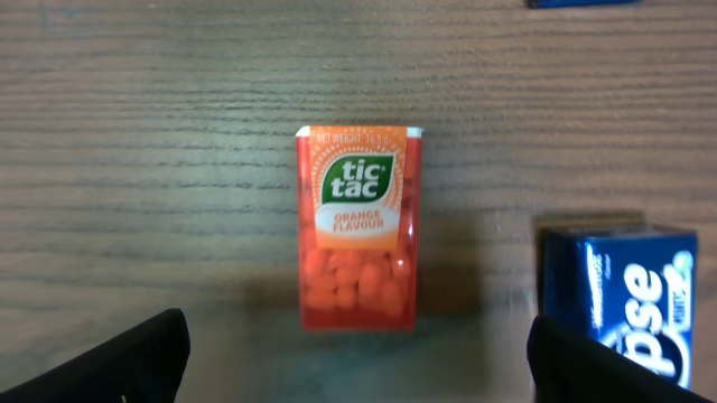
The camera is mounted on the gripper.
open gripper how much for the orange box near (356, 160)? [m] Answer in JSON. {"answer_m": 0.035}
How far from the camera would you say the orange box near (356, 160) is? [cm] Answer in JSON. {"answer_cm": 10.4}
